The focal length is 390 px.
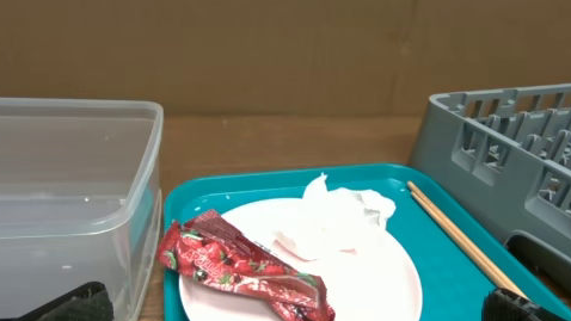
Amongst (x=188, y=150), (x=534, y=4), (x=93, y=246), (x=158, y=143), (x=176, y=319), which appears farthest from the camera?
(x=534, y=4)

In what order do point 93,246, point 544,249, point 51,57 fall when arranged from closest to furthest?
point 93,246, point 544,249, point 51,57

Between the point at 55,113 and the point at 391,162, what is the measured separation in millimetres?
390

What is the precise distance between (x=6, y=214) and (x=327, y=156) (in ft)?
1.17

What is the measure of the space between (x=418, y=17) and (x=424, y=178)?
0.916 feet

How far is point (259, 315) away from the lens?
28.2 centimetres

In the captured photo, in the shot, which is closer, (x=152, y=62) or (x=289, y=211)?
(x=289, y=211)

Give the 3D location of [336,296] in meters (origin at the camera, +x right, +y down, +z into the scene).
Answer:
(0.040, 0.108, 0.303)

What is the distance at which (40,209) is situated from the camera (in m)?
0.37

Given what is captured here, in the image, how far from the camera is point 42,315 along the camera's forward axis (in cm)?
7.4

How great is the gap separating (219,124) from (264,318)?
0.35m

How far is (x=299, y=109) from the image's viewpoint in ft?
2.07

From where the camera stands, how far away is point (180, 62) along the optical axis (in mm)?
569

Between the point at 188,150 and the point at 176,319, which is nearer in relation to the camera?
the point at 176,319

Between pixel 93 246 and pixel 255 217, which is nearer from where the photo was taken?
pixel 93 246

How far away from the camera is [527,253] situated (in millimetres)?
354

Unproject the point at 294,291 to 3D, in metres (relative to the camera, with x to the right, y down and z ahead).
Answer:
(0.006, 0.092, 0.269)

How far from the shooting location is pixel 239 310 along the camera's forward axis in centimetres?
28.3

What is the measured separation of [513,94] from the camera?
51.5 centimetres

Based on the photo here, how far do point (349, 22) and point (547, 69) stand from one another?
0.38m

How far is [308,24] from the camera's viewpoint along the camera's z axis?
56.7 centimetres

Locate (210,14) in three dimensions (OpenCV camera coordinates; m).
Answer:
(-0.103, -0.201, 0.542)

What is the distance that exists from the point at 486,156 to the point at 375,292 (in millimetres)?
193
